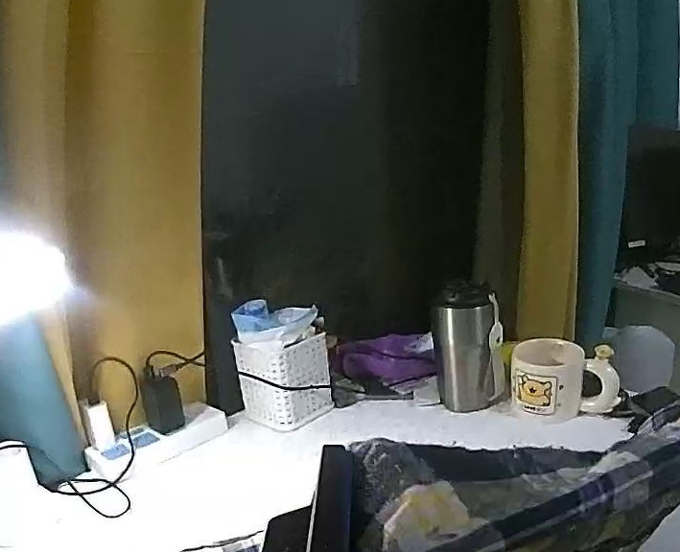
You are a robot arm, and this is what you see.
Which is farther out, the surface at [347, 342] or the surface at [226, 29]?
the surface at [347, 342]
distance camera the surface at [424, 117]
1.006 m
What is the depth value of the surface at [473, 2]?
1.021 m
What's the depth of the surface at [600, 153] in this frame?
1.057 m
